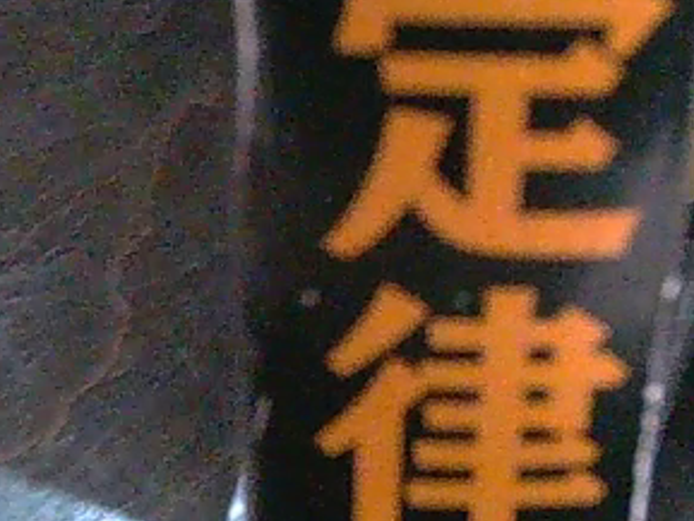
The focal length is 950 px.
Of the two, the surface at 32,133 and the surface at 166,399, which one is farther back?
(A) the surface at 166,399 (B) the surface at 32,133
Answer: A
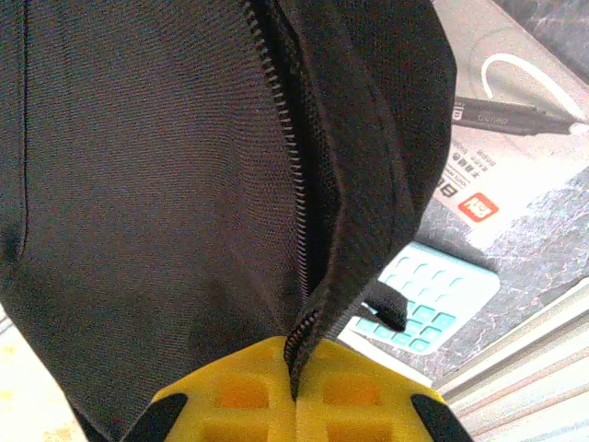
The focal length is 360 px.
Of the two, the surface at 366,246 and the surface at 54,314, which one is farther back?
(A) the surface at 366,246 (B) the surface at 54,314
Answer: B
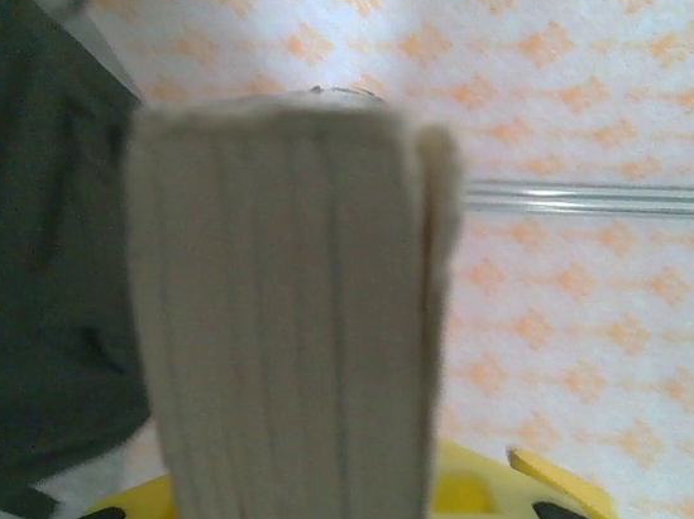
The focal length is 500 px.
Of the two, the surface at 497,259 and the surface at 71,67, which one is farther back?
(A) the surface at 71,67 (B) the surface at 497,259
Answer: B
